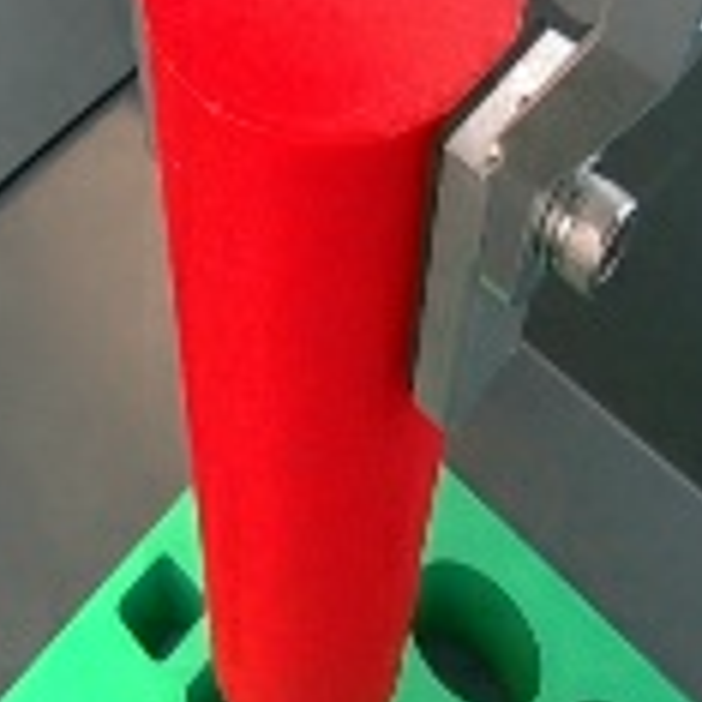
camera depth of pixel <429, 561> ... 36.1 cm
pixel <45, 333> depth from viewpoint ... 47.6 cm
d(pixel <597, 537>, pixel <225, 609>) ... 27.0 cm
pixel <597, 537> behind pixel <483, 165> (depth) ... 31.6 cm
pixel <33, 639> behind pixel <237, 471> (depth) ... 24.0 cm
